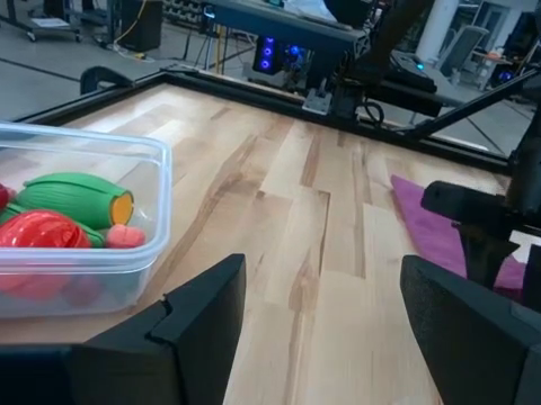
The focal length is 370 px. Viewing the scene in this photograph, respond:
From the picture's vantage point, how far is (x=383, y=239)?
1.205ft

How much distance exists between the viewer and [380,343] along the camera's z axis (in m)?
0.256

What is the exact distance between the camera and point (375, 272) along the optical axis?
0.320 metres

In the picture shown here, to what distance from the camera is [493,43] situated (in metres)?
3.367

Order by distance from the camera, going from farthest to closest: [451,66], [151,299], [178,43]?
[178,43] → [451,66] → [151,299]

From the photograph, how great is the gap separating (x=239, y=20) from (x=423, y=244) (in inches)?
26.05

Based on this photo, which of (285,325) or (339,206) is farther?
(339,206)

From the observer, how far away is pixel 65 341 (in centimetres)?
21.5

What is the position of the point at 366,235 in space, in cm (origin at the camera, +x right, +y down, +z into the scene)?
(9.9, 3.4, 36.8)

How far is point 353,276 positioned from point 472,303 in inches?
9.71

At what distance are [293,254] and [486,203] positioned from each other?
0.521ft

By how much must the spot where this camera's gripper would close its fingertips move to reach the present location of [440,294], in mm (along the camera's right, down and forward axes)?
(22, 1, -29)

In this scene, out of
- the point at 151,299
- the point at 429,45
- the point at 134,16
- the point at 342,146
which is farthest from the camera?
the point at 429,45

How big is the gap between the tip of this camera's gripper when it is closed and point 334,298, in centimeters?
18.8

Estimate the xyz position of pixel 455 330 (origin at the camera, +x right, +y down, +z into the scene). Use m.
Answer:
(0.039, 0.027, 0.074)

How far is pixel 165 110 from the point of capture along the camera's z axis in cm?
53.0

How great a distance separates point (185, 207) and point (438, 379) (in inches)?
11.49

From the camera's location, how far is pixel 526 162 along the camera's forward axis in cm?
25.6

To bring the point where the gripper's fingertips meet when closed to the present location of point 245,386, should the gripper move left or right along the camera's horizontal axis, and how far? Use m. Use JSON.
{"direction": "left", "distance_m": 0.031}

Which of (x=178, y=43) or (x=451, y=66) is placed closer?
(x=451, y=66)

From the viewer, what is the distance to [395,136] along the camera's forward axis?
0.601 meters

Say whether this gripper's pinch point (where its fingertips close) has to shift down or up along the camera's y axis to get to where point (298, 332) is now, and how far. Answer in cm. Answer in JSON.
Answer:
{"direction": "down", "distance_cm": 7.0}

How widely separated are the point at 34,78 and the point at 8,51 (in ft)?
1.231

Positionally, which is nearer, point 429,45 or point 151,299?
point 151,299

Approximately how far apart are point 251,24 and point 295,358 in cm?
75.1

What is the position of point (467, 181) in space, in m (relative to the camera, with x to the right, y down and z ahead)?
(0.300, -0.032, 0.538)

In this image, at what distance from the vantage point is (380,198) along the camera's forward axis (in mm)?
439
